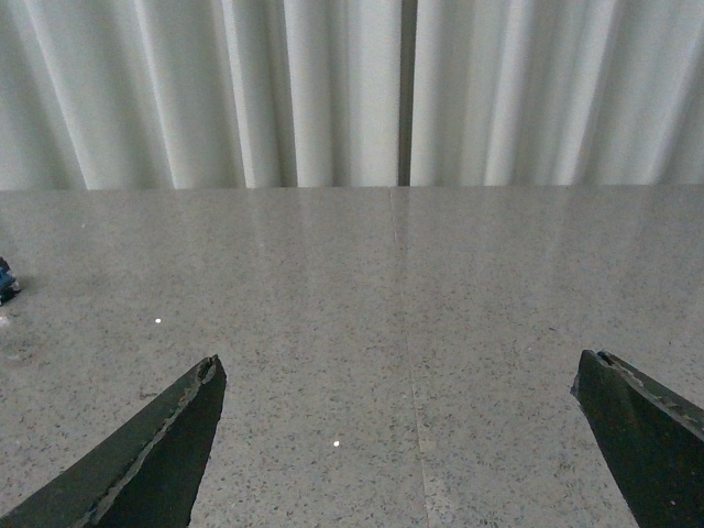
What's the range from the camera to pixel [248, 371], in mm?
332 millimeters
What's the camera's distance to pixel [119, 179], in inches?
28 inches
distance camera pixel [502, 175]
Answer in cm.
69 centimeters
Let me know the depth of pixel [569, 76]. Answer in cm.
63 centimeters
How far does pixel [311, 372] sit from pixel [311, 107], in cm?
45 centimeters
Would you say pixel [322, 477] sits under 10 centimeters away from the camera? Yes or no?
no
